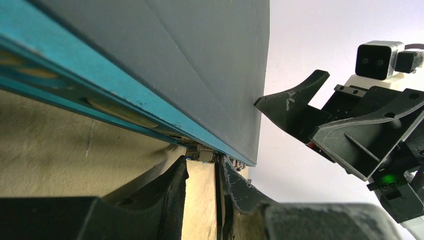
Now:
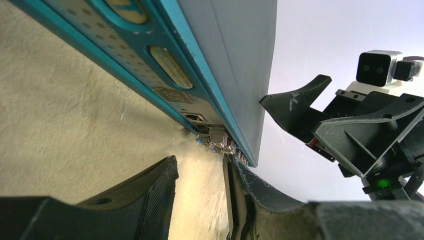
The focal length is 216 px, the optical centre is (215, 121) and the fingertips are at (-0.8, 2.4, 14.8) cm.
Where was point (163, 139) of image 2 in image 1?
[145, 163]
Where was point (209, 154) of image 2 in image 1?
[202, 163]
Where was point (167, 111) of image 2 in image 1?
[146, 133]
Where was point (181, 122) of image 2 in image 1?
[165, 140]
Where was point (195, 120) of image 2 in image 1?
[179, 138]
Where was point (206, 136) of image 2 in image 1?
[195, 152]
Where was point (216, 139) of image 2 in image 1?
[205, 157]
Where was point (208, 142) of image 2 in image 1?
[197, 158]
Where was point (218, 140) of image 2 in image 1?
[206, 157]
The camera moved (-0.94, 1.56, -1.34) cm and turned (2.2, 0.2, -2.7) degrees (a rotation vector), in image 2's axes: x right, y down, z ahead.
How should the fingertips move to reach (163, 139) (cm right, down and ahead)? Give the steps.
In image 1: (145, 163)
Lens distortion: small
Corrected for the turn = (145, 163) rotated by (-2.2, -0.2, 2.7) degrees = (141, 168)
Disparity in y = 168 - 139 = 29 px
Pixels from centre = 168 - 121 = 47 px
Depth = (focal length * move down - pixels from centre * move ahead) / disparity = (216 * 1.56 - 47 * (-1.34)) / 29 = (336.96 - (-62.98)) / 29 = 399.94 / 29 = 13.8 cm
Right of the camera = (x - centre x) * depth / focal length = (163 - 215) * 13.8 / 216 = -3.3 cm
Down from the camera = (y - centre y) * depth / focal length = (139 - 121) * 13.8 / 216 = 1.2 cm
Offset = (right, down, depth) - fingertips = (-3.3, 1.2, 13.8) - (-0.8, 2.4, 14.8) = (-2.5, -1.2, -1.0) cm
Is that point where the fingertips would close? maybe
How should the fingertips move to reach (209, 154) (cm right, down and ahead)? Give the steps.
In image 1: (202, 163)
Lens distortion: small
Corrected for the turn = (202, 163) rotated by (-2.2, -0.2, 2.7) degrees = (199, 171)
Disparity in y = 171 - 154 = 17 px
Pixels from centre = 171 - 121 = 50 px
Depth = (focal length * move down - pixels from centre * move ahead) / disparity = (216 * 1.56 - 50 * (-1.34)) / 17 = (336.96 - (-67)) / 17 = 403.96 / 17 = 23.8 cm
Right of the camera = (x - centre x) * depth / focal length = (209 - 215) * 23.8 / 216 = -0.7 cm
Down from the camera = (y - centre y) * depth / focal length = (154 - 121) * 23.8 / 216 = 3.6 cm
Offset = (right, down, depth) - fingertips = (-0.7, 3.6, 23.8) - (-0.8, 2.4, 14.8) = (0.1, 1.2, 9.0) cm
Is that point where the fingertips would close? no
